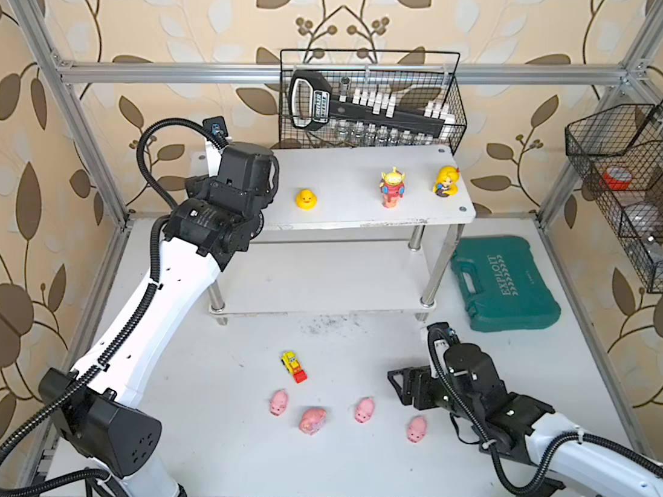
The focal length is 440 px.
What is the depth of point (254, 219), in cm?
57.8
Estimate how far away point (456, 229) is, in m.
0.783
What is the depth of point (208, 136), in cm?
61.0
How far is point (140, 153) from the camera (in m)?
0.615
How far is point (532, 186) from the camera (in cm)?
117.6
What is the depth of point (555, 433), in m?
0.563
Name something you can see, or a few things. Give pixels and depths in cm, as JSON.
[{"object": "yellow bear toy", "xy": [444, 184], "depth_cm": 76.1}, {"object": "large pink pig toy", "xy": [310, 421], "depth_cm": 82.4}, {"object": "yellow red toy car", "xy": [291, 360], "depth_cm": 92.9}, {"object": "alien figure toy", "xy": [392, 188], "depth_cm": 71.6}, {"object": "pink pig toy", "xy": [364, 411], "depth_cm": 86.2}, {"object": "pink pig toy", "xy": [415, 430], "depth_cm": 83.8}]
